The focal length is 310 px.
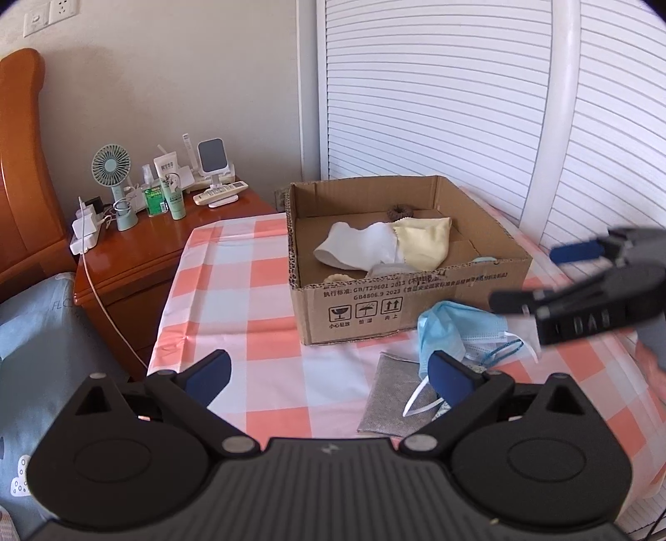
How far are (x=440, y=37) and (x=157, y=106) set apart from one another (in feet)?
2.454

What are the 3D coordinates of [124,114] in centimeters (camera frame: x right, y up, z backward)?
(-57.2, 45.4, -63.4)

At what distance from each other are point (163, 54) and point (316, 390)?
35.88 inches

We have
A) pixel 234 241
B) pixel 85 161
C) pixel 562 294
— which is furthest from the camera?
pixel 85 161

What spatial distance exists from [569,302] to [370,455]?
0.429 feet

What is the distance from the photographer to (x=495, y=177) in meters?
0.533

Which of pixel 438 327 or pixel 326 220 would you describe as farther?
pixel 326 220

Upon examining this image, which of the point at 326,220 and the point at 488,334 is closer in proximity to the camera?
the point at 488,334

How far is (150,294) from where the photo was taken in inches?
21.49

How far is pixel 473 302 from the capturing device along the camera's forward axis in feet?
0.983

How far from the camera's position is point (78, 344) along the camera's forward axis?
1.394 feet

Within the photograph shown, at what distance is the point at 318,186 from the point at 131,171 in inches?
25.69

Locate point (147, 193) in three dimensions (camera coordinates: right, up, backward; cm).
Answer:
(-43.2, 19.9, -62.4)

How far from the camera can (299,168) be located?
1067mm

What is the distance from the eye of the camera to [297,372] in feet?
0.923

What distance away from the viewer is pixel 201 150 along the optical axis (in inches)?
25.27

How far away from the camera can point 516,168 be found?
0.484 meters

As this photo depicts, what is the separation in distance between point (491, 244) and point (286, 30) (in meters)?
0.900

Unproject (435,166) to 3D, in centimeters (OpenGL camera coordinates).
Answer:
(24.3, 25.9, -65.9)

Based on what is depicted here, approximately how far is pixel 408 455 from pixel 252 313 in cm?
30.4

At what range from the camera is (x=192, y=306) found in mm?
341

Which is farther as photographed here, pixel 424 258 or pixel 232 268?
pixel 232 268

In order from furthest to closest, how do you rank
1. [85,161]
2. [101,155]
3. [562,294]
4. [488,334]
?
[85,161] → [101,155] → [488,334] → [562,294]
